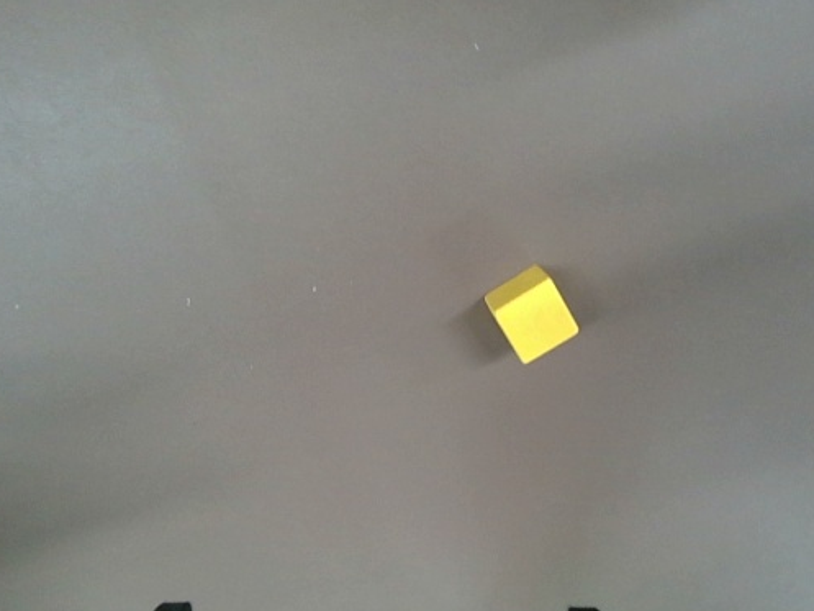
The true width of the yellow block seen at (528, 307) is 5 cm.
